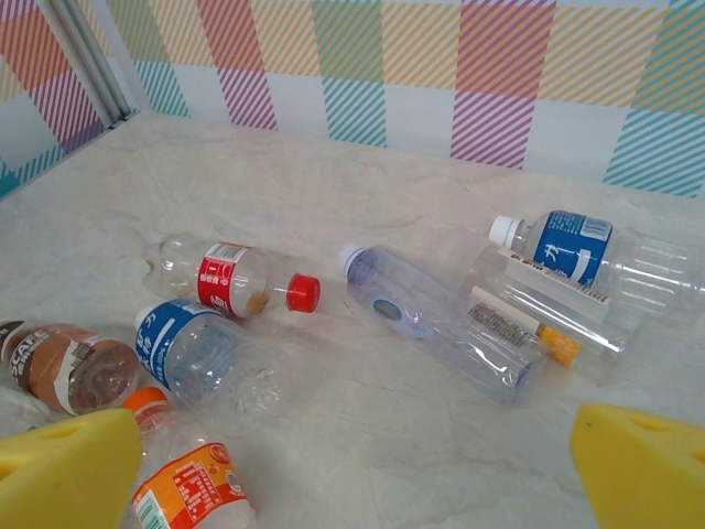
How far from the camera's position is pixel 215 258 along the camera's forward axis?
35.6cm

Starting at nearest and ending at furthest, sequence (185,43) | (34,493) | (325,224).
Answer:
(34,493)
(325,224)
(185,43)

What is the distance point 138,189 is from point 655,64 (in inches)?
22.97

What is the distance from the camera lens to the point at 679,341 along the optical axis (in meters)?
0.327

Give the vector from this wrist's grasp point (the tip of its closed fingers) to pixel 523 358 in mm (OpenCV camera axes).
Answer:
(111, 24, 183)

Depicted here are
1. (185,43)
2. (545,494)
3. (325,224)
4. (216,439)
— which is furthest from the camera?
(185,43)

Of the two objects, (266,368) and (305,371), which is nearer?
(266,368)

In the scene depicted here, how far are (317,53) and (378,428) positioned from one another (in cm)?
44.5

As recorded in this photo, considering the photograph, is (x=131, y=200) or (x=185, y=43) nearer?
(x=131, y=200)

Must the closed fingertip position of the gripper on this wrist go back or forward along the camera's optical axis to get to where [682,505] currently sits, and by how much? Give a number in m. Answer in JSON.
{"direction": "back", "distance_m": 0.028}

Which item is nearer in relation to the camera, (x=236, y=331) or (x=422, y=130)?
(x=236, y=331)

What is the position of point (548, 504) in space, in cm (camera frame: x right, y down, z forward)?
(12.2, 14.5, 26.1)

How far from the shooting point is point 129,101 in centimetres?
75.5

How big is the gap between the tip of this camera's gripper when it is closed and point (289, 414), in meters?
0.244

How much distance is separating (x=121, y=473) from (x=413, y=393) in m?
0.258

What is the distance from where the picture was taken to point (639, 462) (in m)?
0.073

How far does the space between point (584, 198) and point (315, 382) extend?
338 mm

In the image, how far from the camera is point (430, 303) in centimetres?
32.0

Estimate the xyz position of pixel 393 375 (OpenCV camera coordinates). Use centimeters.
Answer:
(3.6, 8.4, 33.4)

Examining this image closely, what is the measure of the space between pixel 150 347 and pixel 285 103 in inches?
16.32

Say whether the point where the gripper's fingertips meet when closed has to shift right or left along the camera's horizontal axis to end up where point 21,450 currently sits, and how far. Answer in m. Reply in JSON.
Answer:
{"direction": "left", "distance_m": 0.056}

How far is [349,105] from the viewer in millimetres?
561

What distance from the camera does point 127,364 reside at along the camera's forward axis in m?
0.328

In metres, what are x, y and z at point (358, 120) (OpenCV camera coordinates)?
(0.015, -0.192, 0.572)

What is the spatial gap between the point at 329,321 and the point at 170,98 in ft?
1.755

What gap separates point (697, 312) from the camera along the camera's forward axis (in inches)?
13.49

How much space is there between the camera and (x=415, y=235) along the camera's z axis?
44.1 centimetres
